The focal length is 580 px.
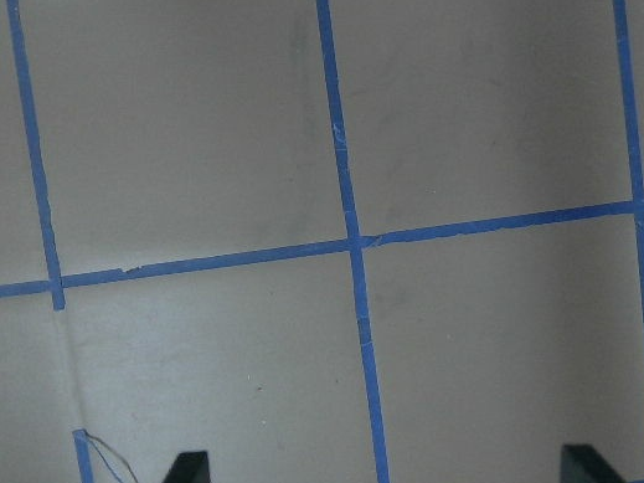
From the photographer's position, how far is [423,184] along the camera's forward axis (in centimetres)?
47.2

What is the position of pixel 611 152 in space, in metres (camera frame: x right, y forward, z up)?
(0.238, 0.470, 0.074)

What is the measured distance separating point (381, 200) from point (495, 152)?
101mm

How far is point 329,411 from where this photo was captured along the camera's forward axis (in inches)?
19.04

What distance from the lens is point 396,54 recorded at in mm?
466

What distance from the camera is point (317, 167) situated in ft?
1.548

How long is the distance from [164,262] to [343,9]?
0.820 ft

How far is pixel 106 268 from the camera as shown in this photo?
0.477 metres

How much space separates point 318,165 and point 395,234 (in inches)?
3.32

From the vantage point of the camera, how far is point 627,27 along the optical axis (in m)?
0.464

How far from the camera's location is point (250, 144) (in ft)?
1.545

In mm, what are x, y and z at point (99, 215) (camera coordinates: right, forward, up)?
(-180, 475, 21)

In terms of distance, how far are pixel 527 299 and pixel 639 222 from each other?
0.113 m

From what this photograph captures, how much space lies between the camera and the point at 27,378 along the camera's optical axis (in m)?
0.483

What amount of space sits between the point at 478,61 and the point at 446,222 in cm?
13.3

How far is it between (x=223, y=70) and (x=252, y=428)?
296 mm

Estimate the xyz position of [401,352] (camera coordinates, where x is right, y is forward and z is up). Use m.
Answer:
(0.067, 0.480, -0.093)

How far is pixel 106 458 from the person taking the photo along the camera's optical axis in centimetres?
48.6
